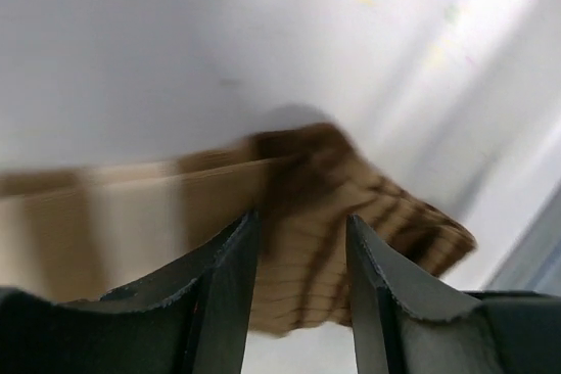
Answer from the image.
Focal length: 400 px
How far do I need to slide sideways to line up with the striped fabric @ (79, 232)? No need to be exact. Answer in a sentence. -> The lateral move that lines the hand up with the striped fabric @ (79, 232) is 7 cm to the left.
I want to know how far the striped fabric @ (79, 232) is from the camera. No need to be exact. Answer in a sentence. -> As far as I can tell, the striped fabric @ (79, 232) is 12 cm from the camera.
